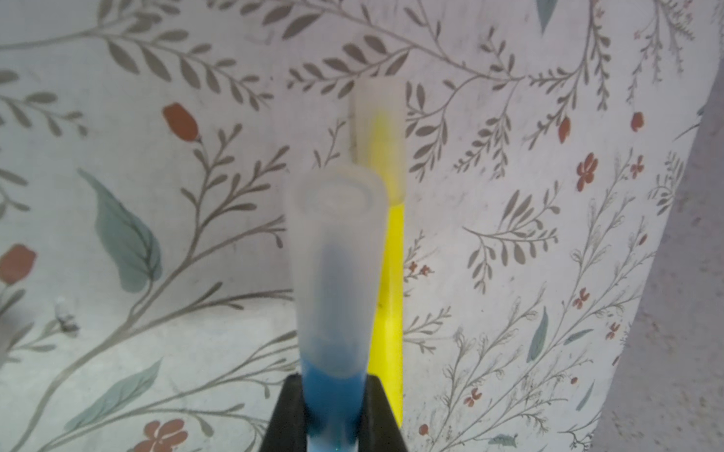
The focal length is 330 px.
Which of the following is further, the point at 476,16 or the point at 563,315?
the point at 563,315

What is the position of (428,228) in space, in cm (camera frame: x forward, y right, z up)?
(13.2, 2.6, 0.0)

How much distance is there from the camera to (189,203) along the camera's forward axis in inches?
3.41

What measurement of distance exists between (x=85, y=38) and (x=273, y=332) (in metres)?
0.09

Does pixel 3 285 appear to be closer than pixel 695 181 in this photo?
Yes

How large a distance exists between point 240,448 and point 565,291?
0.601 feet

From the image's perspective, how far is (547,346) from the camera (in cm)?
21.0

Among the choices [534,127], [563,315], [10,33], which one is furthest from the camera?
[563,315]

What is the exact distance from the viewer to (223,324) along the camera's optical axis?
104mm

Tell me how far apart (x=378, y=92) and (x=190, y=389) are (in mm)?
109

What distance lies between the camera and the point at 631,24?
0.496 feet

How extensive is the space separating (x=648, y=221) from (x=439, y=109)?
0.609ft

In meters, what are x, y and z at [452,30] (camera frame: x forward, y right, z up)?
(0.109, 0.030, 0.061)

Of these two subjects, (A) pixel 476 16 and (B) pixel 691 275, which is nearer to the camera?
(A) pixel 476 16

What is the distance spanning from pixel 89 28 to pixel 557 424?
12.79 inches

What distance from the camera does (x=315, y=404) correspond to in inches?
3.34

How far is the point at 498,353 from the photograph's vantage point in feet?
0.61

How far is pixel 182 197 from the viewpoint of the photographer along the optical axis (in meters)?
0.09

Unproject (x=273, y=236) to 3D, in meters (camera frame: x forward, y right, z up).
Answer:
(0.102, -0.028, -0.003)

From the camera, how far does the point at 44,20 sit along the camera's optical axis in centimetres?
6.1

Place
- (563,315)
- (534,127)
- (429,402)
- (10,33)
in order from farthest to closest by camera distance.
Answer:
(563,315)
(429,402)
(534,127)
(10,33)

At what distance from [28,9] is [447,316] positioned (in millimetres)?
166

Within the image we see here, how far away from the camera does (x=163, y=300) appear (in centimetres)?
9.2
